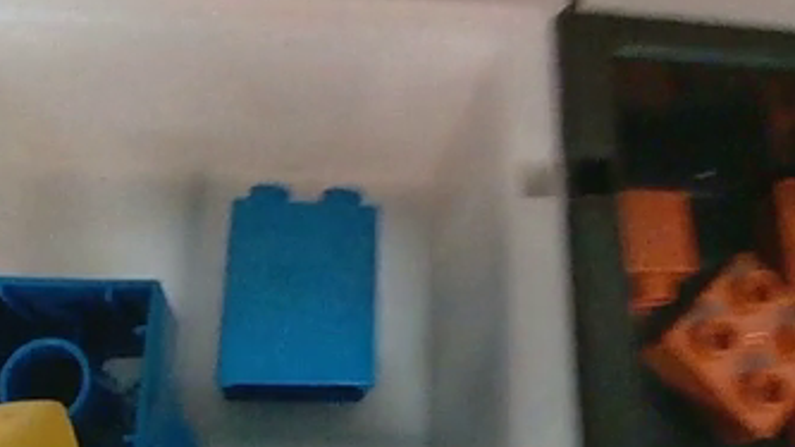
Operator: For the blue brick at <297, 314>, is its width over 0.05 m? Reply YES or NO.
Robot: NO
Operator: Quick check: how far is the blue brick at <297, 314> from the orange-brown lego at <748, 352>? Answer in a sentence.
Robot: It's about 0.105 m.
